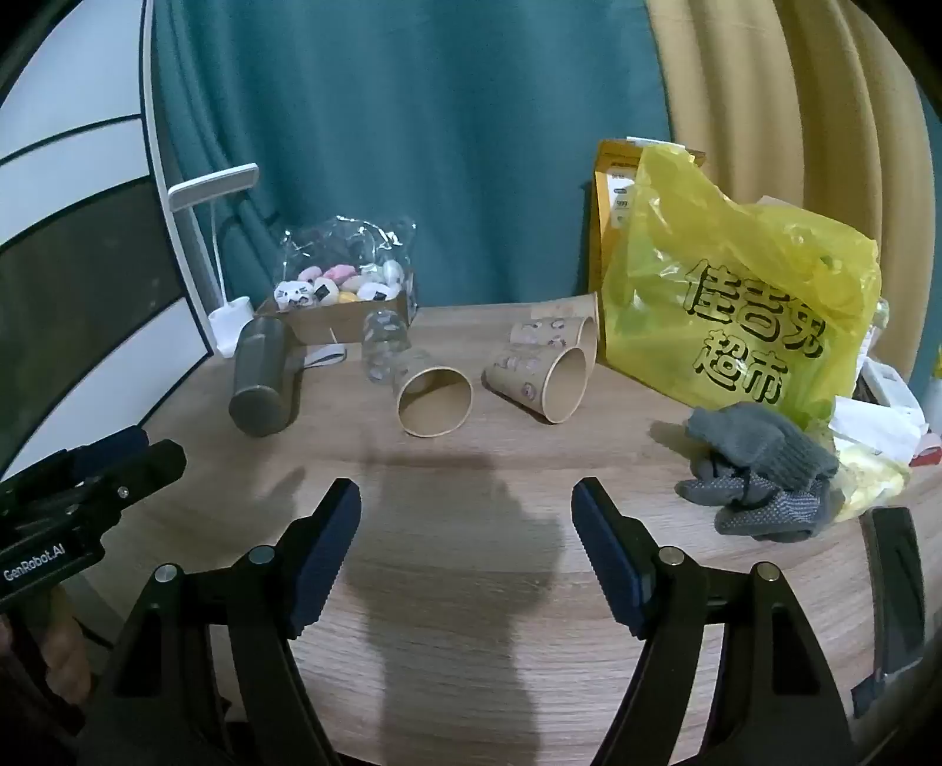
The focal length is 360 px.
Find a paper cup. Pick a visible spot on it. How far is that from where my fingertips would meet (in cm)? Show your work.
Where the fingertips would meet: pixel (469, 485), depth ≈ 12.9 cm
Paper cup: pixel (544, 379), depth ≈ 30.0 cm
Forward = object depth - fingertip depth = 30.0 - 12.9 = 17.1 cm
Right of the fingertips ≈ 6.5 cm
Down from the fingertips ≈ -4.2 cm
Straight-line distance = √(forward² + right² + down²) = √(17.1² + 6.5² + (-4.2)²) = 18.8 cm
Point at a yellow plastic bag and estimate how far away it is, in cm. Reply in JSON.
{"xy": [727, 301], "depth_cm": 28.2}
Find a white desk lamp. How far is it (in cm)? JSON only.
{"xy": [234, 314], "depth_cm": 54.2}
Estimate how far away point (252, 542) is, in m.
0.247
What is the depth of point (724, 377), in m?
0.283
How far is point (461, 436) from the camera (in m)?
0.334
